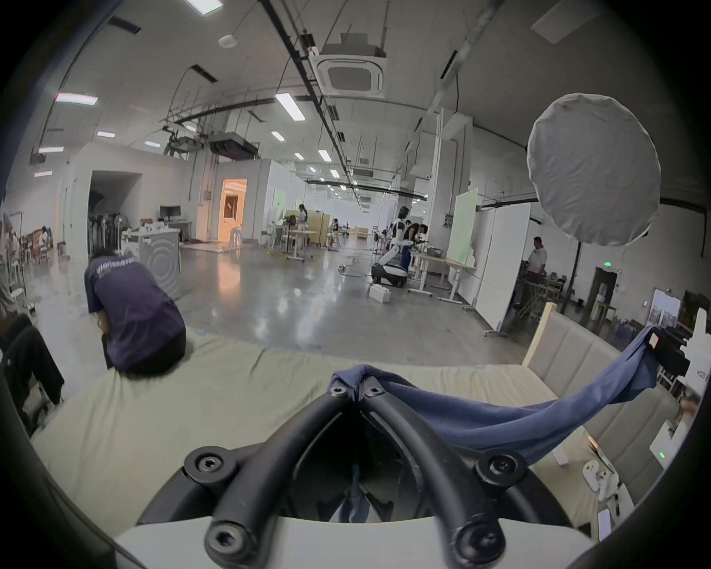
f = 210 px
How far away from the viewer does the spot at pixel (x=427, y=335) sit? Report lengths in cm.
223.1 centimeters

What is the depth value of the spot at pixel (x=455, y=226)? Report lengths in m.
3.938 meters

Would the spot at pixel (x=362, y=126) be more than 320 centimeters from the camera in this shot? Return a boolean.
true

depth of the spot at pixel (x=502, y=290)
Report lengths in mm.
2403 millimeters

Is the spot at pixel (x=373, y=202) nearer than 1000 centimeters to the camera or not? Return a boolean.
true

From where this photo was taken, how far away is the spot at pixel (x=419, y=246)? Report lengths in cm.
446.9 centimeters

